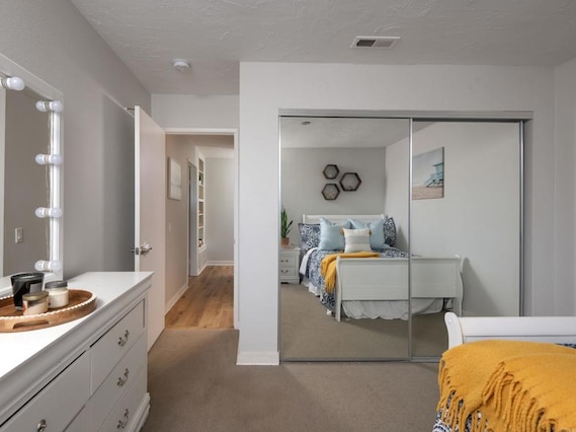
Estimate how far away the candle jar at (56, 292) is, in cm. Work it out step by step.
Edge pixels: (56, 280), (56, 309)
Physical size ≈ 11.3 cm
Size in pixels = 309 - 280 = 29 px
Focal length ≈ 290 px
Depth = focal length × physical size / size in pixels = 290 × 11.3 / 29 = 113.0 cm
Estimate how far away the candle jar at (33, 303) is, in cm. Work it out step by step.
Edge pixels: (22, 303), (48, 303)
Physical size ≈ 9.4 cm
Size in pixels = 48 - 22 = 26 px
Depth = focal length × physical size / size in pixels = 290 × 9.4 / 26 = 104.8 cm
